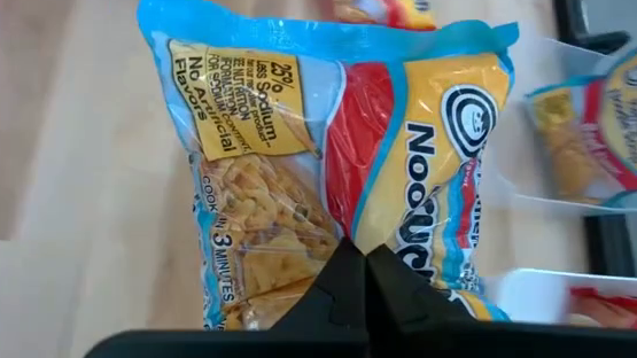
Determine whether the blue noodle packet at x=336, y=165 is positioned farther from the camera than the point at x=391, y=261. Yes.
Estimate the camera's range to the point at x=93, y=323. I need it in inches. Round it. About 9 inches.
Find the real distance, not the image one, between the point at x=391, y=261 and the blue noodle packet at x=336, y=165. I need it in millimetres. The distance is about 34 millimetres.
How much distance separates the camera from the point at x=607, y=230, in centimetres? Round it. It's roughly 37 centimetres from the lens.
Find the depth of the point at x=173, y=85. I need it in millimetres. Roughly 113 millimetres.
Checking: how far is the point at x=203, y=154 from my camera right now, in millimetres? Roughly 114 millimetres from the viewpoint.
